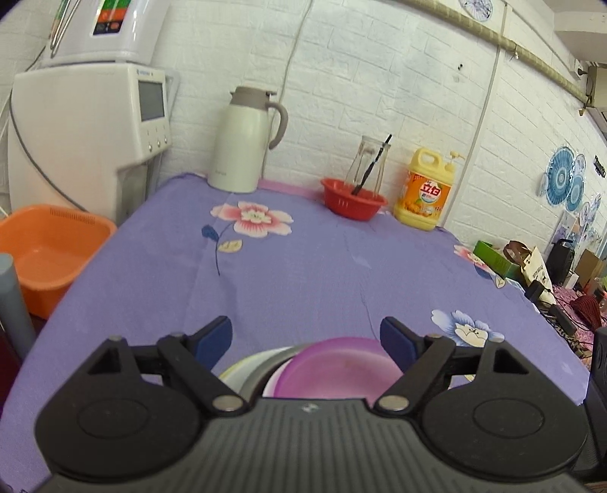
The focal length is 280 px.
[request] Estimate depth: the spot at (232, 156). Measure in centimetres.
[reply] About 60.4 cm
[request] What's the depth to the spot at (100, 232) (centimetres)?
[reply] About 48.4 cm
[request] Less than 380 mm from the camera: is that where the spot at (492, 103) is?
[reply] No
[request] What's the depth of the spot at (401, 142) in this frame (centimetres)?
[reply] About 79.1 cm
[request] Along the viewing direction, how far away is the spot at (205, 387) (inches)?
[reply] About 2.5 in
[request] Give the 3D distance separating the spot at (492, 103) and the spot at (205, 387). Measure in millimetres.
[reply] About 1110 mm
